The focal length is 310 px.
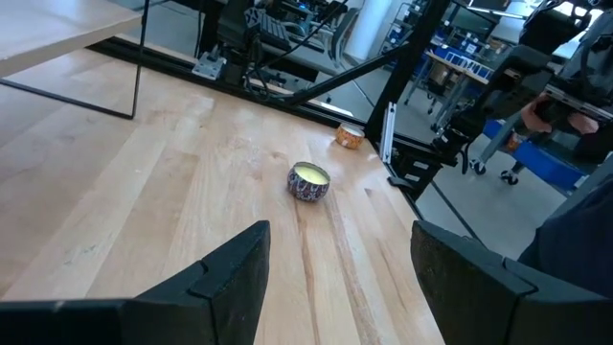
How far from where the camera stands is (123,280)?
0.846 ft

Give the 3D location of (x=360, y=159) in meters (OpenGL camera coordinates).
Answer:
(0.110, 0.035, -0.661)

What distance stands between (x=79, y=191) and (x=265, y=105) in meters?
0.452

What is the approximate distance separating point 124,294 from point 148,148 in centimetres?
22.8

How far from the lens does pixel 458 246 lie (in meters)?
0.081

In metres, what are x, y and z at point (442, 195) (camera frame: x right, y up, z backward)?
(1.211, -0.173, -2.794)

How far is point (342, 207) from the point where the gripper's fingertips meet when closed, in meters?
0.371

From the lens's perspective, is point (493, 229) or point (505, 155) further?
point (505, 155)

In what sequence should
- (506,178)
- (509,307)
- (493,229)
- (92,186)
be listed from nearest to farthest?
(509,307), (92,186), (493,229), (506,178)

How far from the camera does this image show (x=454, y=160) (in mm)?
860

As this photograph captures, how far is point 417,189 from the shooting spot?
0.875 meters

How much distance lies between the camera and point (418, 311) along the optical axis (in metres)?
0.354

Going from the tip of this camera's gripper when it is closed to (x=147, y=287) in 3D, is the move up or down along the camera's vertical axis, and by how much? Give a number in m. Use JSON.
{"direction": "down", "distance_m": 0.076}

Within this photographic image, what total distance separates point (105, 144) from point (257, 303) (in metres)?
0.395

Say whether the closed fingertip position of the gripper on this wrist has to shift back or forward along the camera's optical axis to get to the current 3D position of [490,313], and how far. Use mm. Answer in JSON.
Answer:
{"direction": "back", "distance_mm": 44}

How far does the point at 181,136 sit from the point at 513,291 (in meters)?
0.483

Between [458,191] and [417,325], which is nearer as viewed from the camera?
[417,325]

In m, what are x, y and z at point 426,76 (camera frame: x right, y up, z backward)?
(1.716, 1.451, -4.499)

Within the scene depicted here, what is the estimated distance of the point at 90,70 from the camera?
1.751 ft

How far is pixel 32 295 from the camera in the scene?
224 millimetres

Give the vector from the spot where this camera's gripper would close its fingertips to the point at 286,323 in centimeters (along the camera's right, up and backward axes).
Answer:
(-3.0, -11.5, -17.2)

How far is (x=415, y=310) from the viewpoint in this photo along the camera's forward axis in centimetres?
35.4

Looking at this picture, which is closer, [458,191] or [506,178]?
[458,191]

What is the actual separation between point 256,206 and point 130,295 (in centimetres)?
18.0

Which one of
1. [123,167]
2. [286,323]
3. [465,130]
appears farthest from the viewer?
[465,130]

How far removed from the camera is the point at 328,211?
1.495 ft

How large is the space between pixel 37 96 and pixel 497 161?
4243 mm
